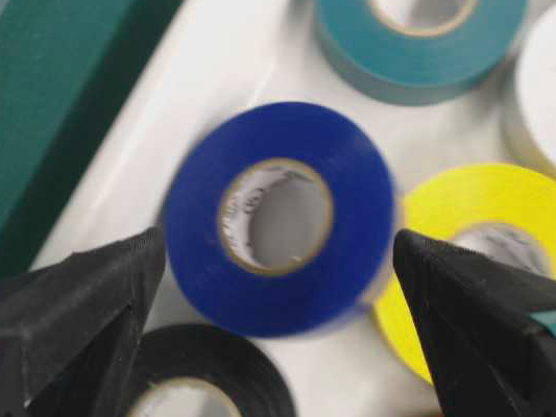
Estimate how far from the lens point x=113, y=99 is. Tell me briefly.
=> It's 9.5 inches away.
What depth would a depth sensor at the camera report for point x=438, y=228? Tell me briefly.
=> 8.1 inches or so.
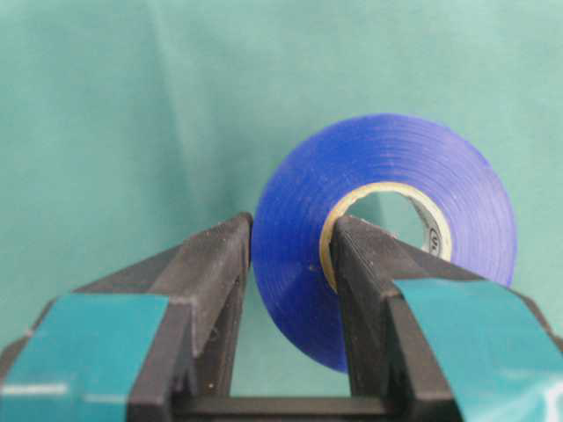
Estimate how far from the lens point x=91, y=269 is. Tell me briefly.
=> It's 7.9 inches away.
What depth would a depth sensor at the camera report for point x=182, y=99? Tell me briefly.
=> 8.0 inches or so.
